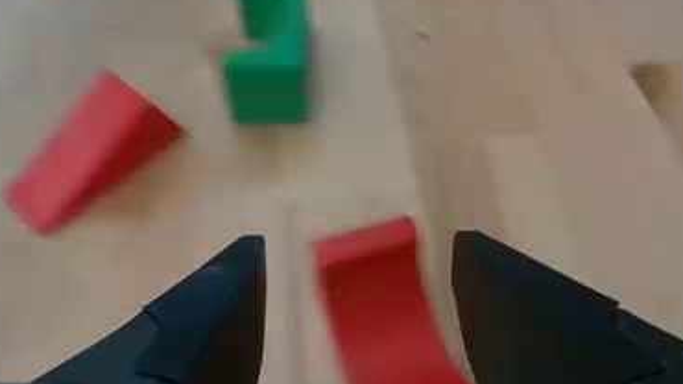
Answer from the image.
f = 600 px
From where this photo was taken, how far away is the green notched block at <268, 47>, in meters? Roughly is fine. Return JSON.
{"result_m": 0.22}
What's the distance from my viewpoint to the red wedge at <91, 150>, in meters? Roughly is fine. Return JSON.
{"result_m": 0.21}
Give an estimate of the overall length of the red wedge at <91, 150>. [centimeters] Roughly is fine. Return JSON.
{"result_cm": 6}
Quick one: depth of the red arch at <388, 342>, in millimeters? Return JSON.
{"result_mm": 163}
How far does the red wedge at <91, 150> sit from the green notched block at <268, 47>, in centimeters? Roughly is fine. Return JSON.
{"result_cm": 7}
